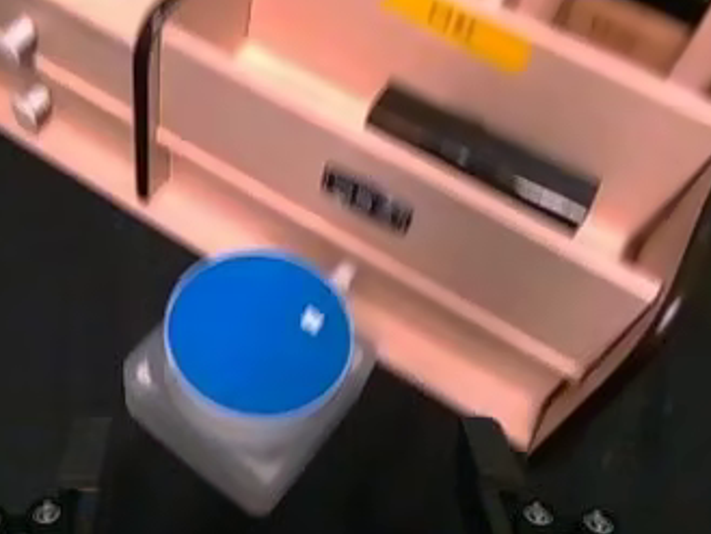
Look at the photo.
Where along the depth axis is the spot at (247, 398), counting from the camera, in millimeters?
231 millimeters
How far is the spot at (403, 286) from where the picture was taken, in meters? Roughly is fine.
0.29 meters
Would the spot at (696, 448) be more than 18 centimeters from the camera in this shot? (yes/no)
Yes
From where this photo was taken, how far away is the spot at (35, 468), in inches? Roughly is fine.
10 inches
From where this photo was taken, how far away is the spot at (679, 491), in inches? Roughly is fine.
12 inches
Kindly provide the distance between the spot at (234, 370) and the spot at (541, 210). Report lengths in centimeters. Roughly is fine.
11 centimeters
